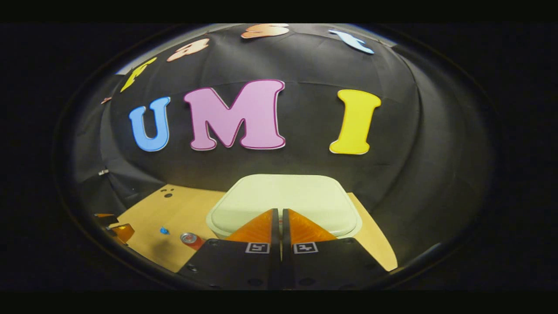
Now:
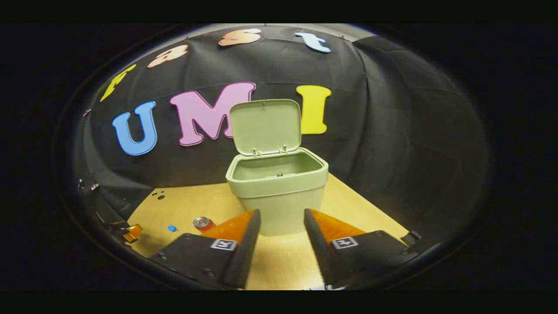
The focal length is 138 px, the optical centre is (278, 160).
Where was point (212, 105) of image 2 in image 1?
[229, 106]
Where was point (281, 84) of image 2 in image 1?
[318, 85]
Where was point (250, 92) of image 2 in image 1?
[276, 92]
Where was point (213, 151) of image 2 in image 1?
[227, 160]
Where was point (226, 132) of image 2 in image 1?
[243, 141]
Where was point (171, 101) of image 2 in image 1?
[186, 98]
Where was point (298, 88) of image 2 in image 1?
[340, 92]
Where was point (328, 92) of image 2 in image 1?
[378, 102]
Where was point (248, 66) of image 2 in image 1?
[276, 61]
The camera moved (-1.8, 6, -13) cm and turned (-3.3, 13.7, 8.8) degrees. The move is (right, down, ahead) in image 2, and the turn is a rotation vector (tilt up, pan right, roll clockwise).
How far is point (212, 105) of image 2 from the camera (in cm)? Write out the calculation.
Match in image 1: (229, 106)
Lens distortion: too large to triangulate
Depth by eye ≈ 47.5 cm
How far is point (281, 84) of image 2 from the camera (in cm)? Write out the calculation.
Match in image 1: (318, 85)
Lens distortion: too large to triangulate
Depth by eye ≈ 50.0 cm
